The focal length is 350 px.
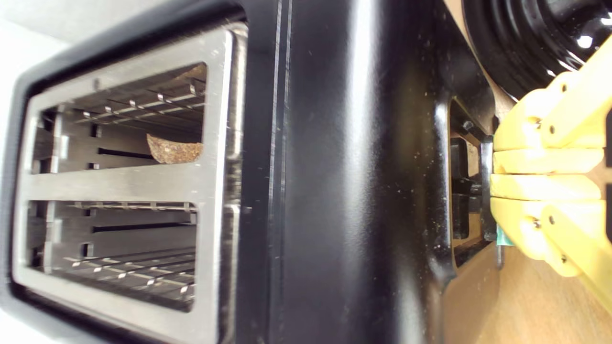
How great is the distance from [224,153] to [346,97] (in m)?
0.06

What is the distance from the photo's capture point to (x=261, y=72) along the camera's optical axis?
0.14m

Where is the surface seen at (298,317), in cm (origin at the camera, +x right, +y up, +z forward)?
(0.1, -4.7, 12.2)

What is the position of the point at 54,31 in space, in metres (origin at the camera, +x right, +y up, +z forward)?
(-0.282, 0.174, 0.414)

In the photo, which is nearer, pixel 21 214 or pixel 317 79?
pixel 317 79

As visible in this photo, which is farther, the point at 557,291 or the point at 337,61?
the point at 557,291

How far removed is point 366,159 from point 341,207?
0.058ft

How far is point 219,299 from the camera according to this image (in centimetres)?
14.3

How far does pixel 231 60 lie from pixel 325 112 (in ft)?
0.19

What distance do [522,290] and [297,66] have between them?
0.29 m

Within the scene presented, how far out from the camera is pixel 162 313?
16.1cm

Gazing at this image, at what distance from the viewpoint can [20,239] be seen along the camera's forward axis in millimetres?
258

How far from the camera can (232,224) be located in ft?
0.48

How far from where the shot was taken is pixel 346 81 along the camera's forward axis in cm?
12.2

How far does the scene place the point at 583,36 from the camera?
287mm

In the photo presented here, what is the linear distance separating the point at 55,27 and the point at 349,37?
435mm

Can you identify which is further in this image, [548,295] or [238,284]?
[548,295]

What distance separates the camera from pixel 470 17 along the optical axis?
320 mm

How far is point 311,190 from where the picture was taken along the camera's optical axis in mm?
123

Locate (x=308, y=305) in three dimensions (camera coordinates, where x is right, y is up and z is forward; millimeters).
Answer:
(4, -42, 120)

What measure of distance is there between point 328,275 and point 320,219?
0.73 inches
